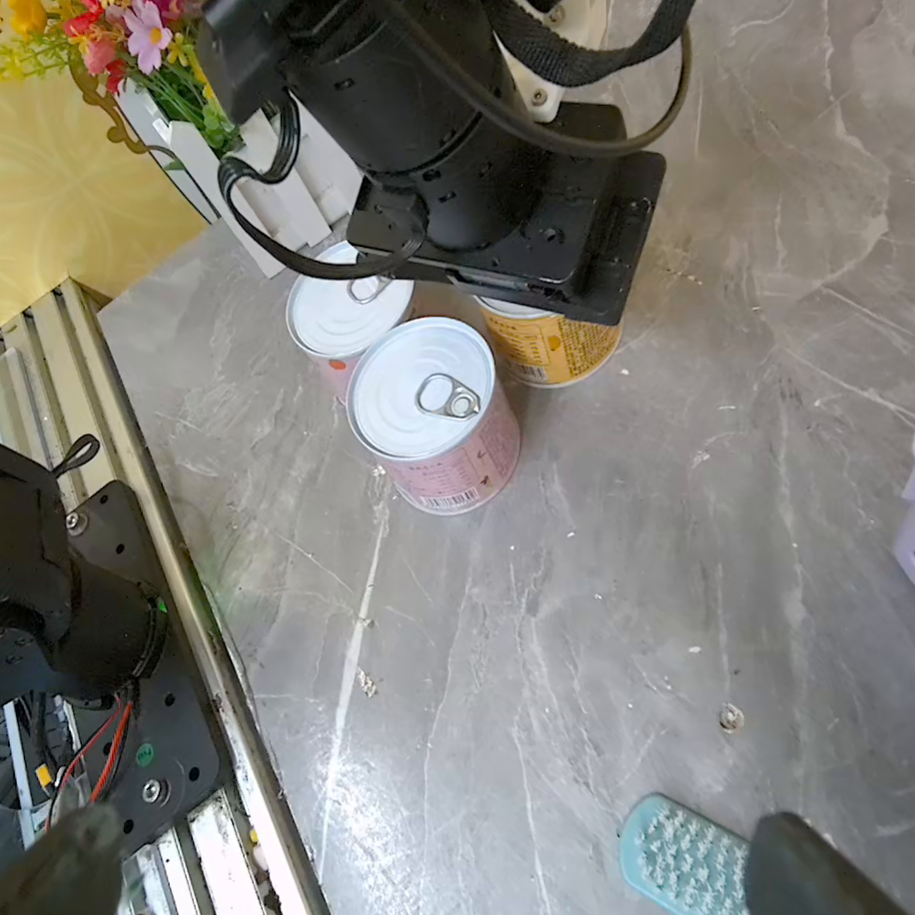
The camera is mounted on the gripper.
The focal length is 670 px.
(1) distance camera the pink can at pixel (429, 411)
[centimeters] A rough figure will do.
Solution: 32 cm.
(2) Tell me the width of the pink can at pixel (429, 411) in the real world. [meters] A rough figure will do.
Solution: 0.07 m.
